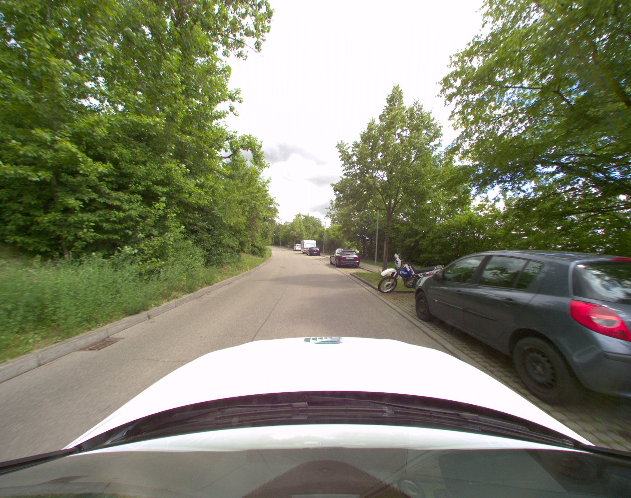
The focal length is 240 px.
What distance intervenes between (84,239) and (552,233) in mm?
15349

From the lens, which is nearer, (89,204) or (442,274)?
(442,274)

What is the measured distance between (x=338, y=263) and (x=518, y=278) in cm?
1493

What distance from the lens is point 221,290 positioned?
8.69 meters

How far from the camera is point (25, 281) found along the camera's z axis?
4100 millimetres

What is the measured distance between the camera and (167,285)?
6135mm

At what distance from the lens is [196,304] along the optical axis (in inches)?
259

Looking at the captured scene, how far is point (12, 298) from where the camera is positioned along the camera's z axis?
3.25 metres

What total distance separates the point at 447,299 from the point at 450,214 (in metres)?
14.0

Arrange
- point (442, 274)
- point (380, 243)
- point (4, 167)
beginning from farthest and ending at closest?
point (380, 243) → point (4, 167) → point (442, 274)

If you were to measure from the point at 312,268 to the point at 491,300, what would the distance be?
14923 mm

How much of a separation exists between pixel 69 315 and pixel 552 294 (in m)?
6.68

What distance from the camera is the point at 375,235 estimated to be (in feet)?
80.9

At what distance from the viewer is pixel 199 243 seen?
9644mm

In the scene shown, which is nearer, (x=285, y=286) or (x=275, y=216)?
(x=285, y=286)

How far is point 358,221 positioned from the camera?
25.7m

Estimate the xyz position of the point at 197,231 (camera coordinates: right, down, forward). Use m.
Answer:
(-4.75, -0.62, 9.16)

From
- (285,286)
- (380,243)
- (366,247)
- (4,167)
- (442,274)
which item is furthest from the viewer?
(366,247)

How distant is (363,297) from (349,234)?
21120 millimetres

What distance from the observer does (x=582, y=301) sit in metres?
2.15

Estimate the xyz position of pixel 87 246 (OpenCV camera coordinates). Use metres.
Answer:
(-5.28, -0.01, 5.36)

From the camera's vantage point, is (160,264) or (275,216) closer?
(160,264)

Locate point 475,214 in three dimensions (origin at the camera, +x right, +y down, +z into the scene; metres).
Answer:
(9.97, -2.10, 15.17)
